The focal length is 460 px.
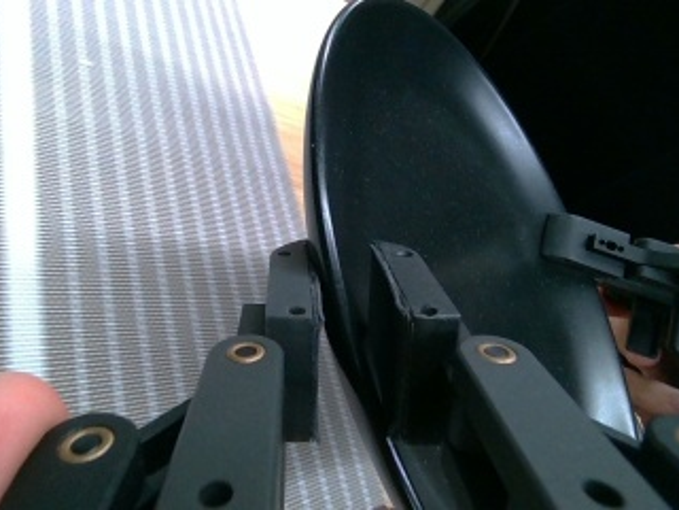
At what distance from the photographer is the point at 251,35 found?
0.346 meters

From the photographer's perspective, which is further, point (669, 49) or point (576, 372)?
point (669, 49)

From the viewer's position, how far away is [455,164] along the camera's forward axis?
220mm

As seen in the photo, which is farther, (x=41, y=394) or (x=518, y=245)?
(x=518, y=245)

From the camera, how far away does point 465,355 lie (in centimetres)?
7.3

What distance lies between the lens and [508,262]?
8.77 inches

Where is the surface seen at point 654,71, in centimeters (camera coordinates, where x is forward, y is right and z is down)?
(120.7, 78.0, -45.7)

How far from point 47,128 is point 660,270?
294mm

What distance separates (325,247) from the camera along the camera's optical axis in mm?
100

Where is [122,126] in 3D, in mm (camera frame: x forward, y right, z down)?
(223, -110, -65)

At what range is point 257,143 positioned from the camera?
293mm

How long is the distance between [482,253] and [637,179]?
1.279 meters

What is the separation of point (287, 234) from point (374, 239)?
0.385 ft

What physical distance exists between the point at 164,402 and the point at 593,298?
206 mm

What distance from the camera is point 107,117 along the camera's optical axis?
0.719 ft

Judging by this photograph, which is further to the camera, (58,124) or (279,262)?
(58,124)

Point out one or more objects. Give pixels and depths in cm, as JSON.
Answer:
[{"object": "underside", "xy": [344, 341], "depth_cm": 9.5}]

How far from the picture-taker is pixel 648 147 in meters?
1.234
